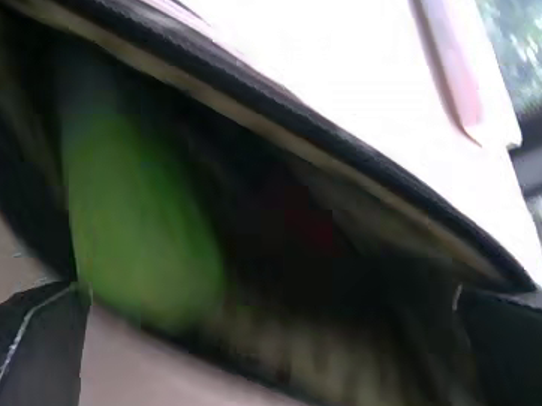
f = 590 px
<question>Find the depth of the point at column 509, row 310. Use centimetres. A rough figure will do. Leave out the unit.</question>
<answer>9</answer>
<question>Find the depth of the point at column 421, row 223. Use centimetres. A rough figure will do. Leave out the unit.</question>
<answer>10</answer>
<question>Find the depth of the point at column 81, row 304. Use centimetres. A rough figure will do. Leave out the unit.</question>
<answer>10</answer>
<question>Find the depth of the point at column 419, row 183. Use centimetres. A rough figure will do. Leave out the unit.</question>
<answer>9</answer>
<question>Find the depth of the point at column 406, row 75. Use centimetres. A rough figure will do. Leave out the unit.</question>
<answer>48</answer>
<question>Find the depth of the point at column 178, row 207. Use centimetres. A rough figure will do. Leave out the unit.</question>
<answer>11</answer>
